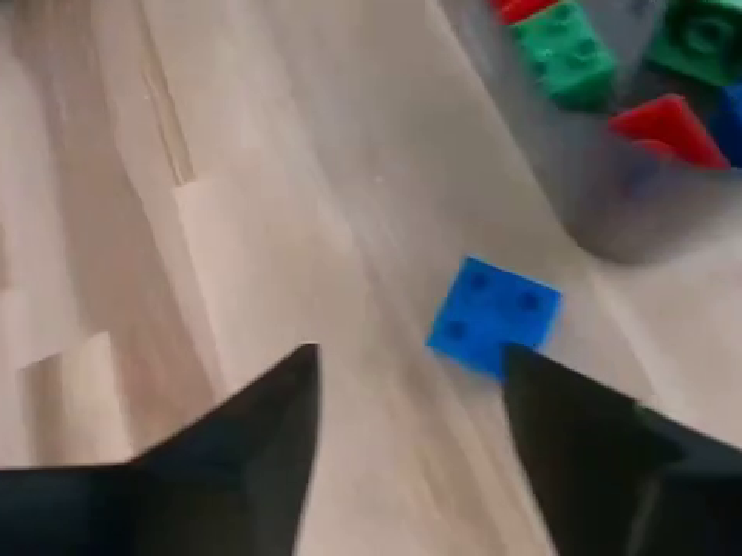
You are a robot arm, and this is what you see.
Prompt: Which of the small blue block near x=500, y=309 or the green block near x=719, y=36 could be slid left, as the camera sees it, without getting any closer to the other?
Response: The small blue block.

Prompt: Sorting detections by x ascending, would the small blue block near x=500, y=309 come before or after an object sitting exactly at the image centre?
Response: After.

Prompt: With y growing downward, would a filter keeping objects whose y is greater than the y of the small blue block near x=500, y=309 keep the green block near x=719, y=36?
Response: No.

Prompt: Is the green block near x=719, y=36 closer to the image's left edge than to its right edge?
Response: No.

